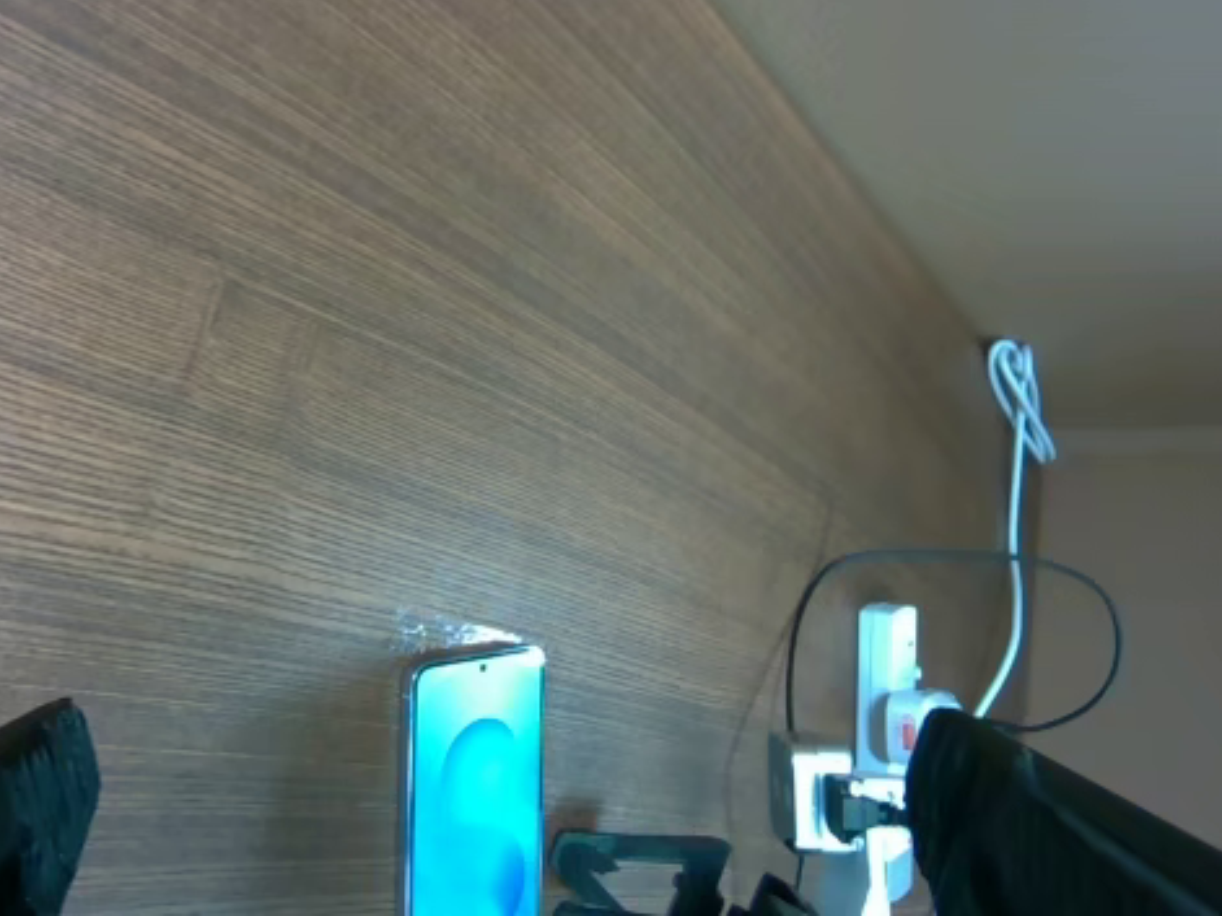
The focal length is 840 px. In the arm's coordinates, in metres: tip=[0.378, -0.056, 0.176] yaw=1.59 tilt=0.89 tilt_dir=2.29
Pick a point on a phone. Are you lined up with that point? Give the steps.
Phone: at (470, 823)
Going straight down, the gripper lands at: (36, 598)
Offset right in the picture ~ 0.158 m
Offset up in the picture ~ -0.100 m
Picture right, in the arm's axes = (cos(yaw), sin(yaw)) = (cos(1.59), sin(1.59)) = (-0.019, 1.000)
Picture up, in the arm's axes = (-sin(yaw), cos(yaw)) = (-1.000, -0.019)
Move = offset right * picture right + offset up * picture up = 0.158 * (-0.019, 1.000) + (-0.100) * (-1.000, -0.019) = (0.097, 0.160) m
Target = tip + move = (0.378, -0.056) + (0.097, 0.160) = (0.475, 0.104) m
Length of the move = sqrt(0.097**2 + 0.160**2) = 0.187 m
Lined up (within 0.02 m)? 0.187 >= 0.02, so no
